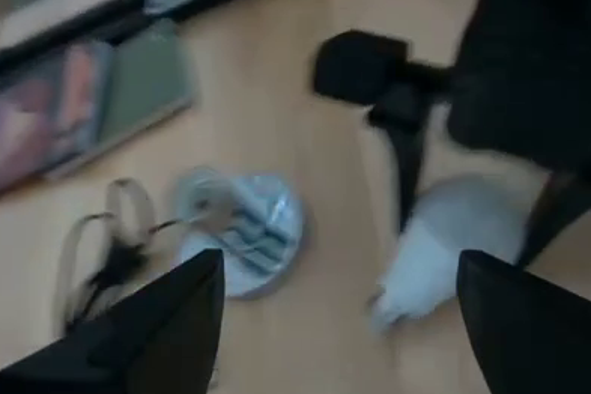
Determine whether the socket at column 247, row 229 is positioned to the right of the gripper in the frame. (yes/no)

No

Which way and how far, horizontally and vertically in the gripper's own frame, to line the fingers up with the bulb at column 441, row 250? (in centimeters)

You'd move 6.8 cm to the right and 6.7 cm down.

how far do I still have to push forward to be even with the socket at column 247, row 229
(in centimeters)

The socket at column 247, row 229 is 21.1 cm ahead.

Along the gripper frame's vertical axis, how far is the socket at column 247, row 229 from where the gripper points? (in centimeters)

It's 9.0 cm down.

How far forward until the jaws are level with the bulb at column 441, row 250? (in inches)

5.3 in more.

